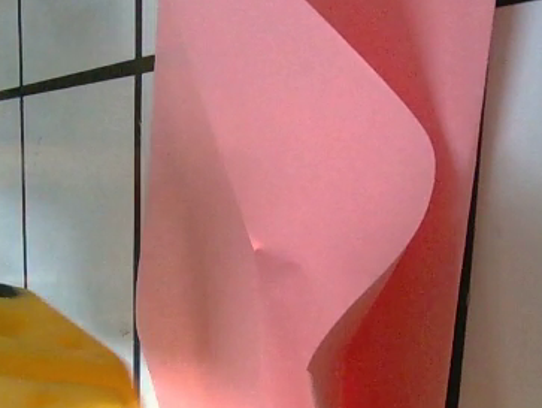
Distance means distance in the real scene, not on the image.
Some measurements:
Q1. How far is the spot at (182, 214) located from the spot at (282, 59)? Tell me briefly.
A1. Close to 5cm.

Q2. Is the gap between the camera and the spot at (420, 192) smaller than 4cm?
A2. no

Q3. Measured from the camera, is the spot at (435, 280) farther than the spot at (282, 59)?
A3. no

